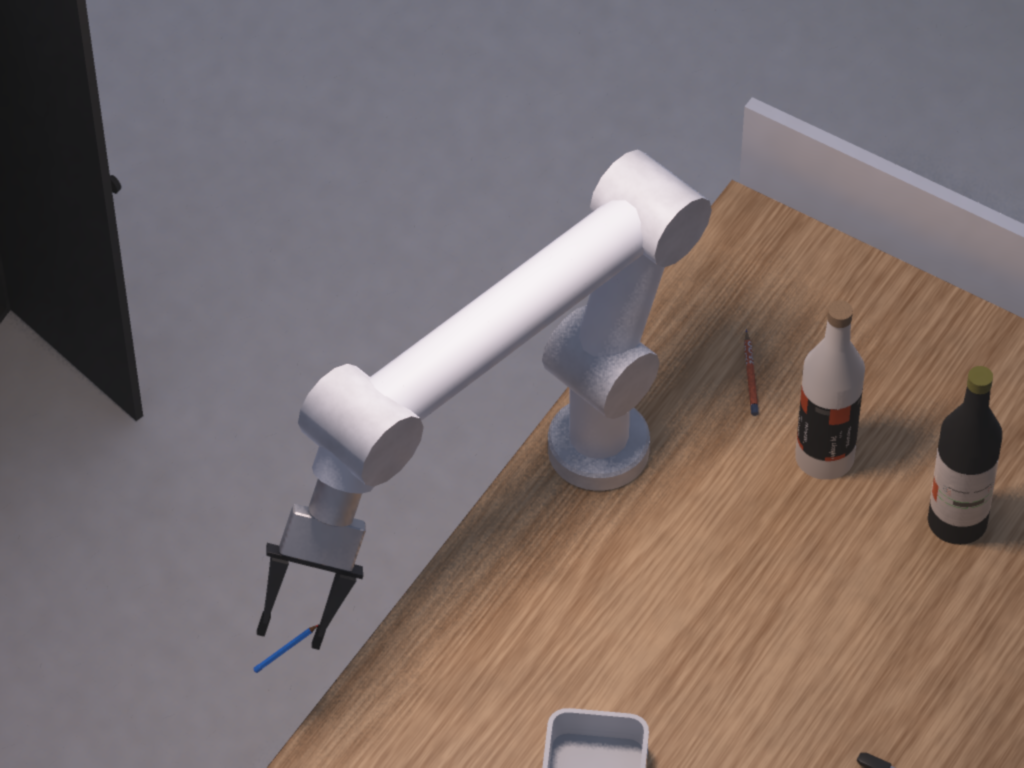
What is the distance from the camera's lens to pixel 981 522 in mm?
4653

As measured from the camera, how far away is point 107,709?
5268mm

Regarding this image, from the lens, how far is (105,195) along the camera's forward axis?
16.913ft

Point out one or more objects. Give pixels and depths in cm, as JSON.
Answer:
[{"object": "bottle", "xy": [966, 465], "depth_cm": 454.2}, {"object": "pencil", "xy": [284, 649], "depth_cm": 443.4}]

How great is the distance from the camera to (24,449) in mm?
5544

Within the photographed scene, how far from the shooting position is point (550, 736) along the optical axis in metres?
4.448

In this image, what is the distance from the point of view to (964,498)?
4596mm

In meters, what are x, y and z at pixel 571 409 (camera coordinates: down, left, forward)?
(0.032, -0.075, 4.673)

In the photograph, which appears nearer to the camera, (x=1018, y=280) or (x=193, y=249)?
(x=1018, y=280)

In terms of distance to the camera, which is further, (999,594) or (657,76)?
(657,76)

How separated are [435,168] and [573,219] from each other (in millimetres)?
241

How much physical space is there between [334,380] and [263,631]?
0.334 m

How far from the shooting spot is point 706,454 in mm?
4763

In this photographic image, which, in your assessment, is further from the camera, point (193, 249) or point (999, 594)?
point (193, 249)

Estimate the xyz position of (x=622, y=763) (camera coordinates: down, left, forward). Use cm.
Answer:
(45.7, -13.3, 448.1)

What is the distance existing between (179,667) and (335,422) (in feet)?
3.697

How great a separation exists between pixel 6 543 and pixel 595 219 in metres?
1.389

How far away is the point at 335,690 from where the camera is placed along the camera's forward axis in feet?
14.924
